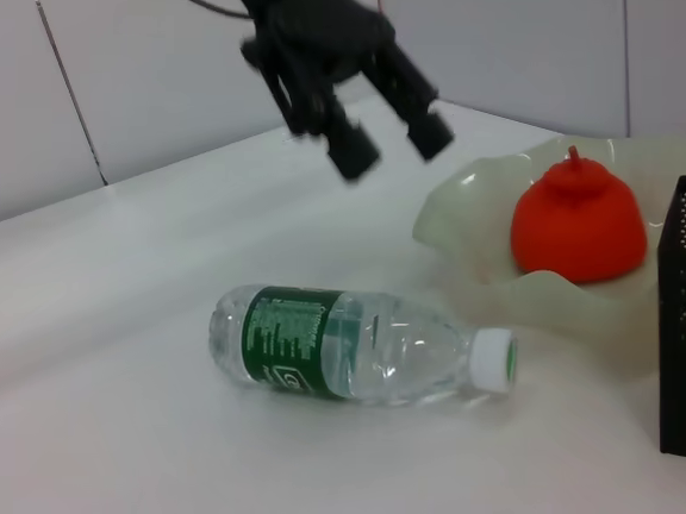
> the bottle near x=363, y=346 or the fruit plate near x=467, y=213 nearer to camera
The bottle.
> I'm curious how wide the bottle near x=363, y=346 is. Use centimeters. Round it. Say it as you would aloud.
Six centimetres.
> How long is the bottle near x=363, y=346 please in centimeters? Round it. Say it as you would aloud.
Eighteen centimetres.
